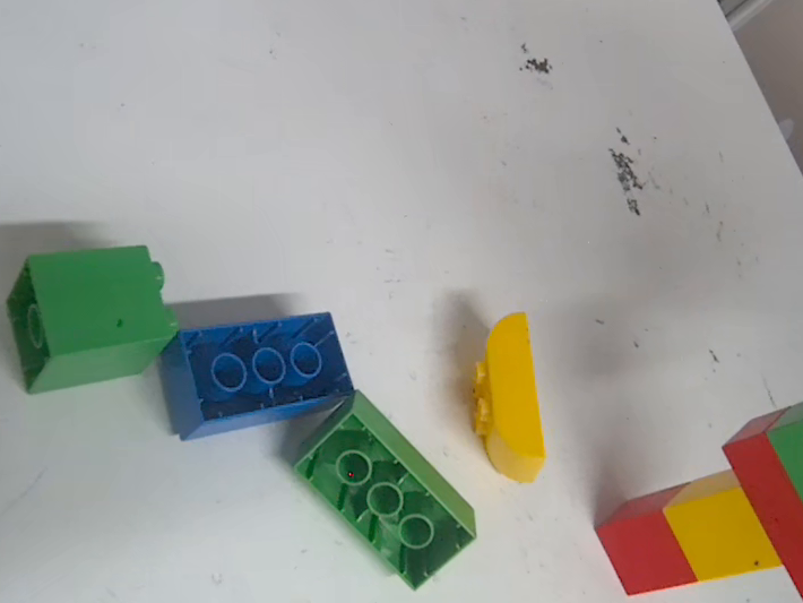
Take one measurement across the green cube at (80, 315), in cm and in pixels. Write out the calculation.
Physical size ≈ 4.9 cm
Edge pixels: (10, 329), (162, 300)
Size in pixels = √((162 - 10)² + (329 - 300)²) = 155 px
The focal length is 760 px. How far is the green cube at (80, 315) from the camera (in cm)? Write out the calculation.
Distance from the camera = focal length × physical size / size in pixels = 760 × 4.9 / 155 = 24.0 cm
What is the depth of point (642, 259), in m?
0.48
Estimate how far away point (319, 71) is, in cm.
38.3
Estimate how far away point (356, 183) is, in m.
0.36
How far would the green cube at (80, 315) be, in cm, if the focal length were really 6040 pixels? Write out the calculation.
Distance from the camera = focal length × physical size / size in pixels = 6040 × 4.9 / 155 = 190.9 cm
